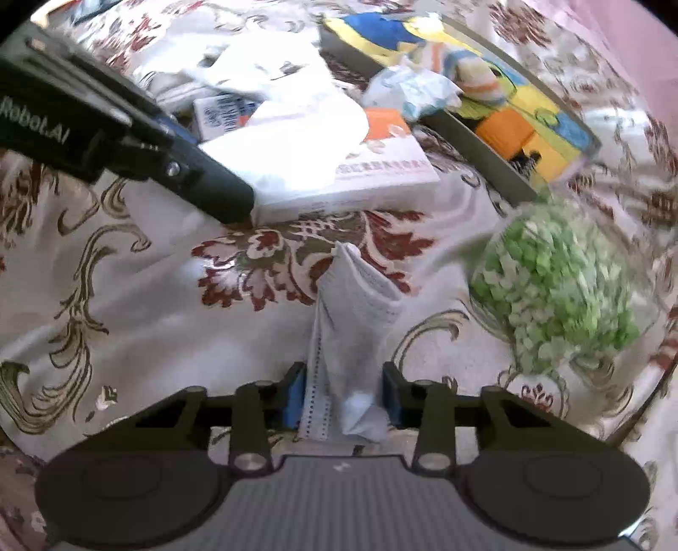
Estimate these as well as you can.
The camera depth at the surface at (x=164, y=57) is 8.1 in.
Looking at the surface at (x=537, y=170) and the surface at (x=237, y=486), the camera sits closer to the surface at (x=237, y=486).
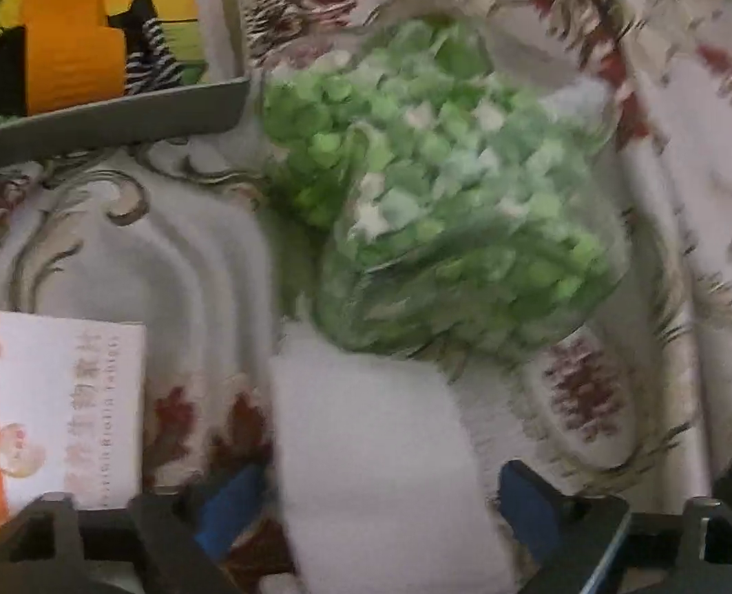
The camera depth at the surface at (x=253, y=393) is 6.3 in.
Looking at the surface at (x=77, y=524) and the surface at (x=688, y=171), the camera sits closer to the surface at (x=77, y=524).
